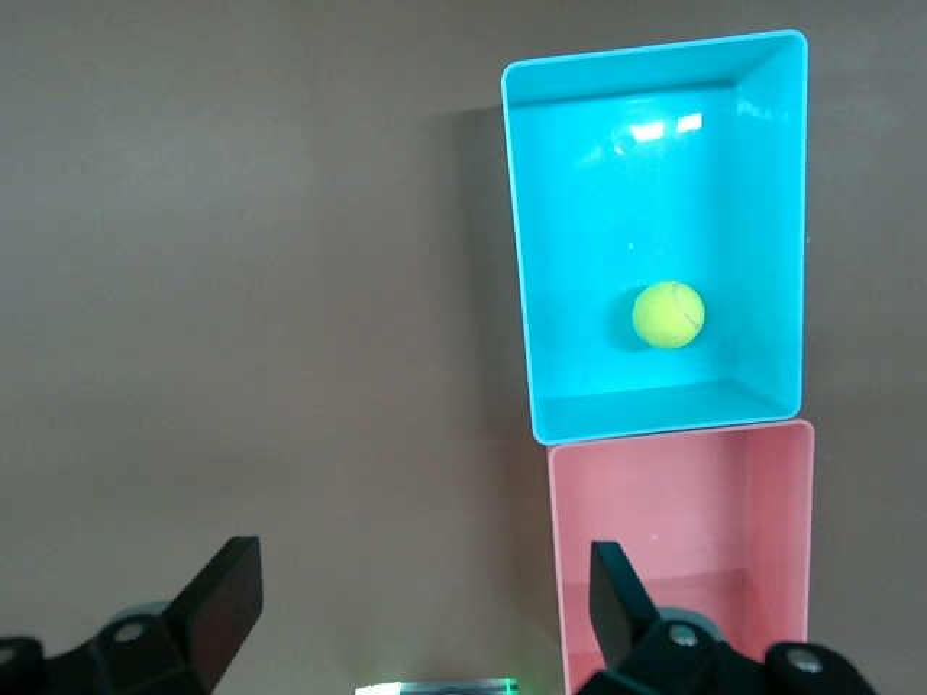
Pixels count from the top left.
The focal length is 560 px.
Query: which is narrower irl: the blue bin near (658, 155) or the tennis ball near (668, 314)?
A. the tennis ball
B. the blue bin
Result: A.
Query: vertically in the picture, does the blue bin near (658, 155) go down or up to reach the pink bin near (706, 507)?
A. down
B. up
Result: A.
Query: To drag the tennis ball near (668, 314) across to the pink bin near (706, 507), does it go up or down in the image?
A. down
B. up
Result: A.
